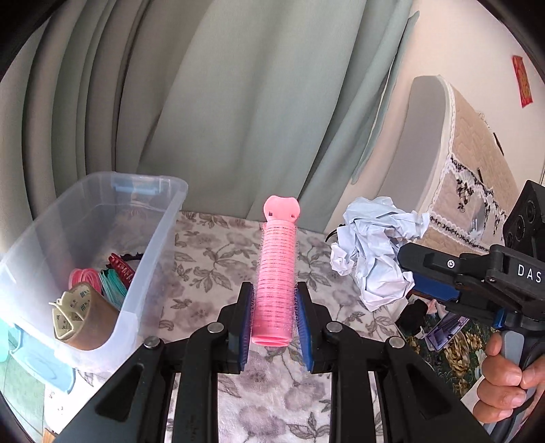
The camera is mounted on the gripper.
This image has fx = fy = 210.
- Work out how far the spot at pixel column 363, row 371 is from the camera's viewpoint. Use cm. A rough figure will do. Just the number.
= 5
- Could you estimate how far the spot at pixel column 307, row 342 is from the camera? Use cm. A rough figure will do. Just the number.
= 8
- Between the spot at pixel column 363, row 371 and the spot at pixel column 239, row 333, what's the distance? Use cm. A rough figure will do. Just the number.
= 5
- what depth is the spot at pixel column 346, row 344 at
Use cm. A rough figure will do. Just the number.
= 7
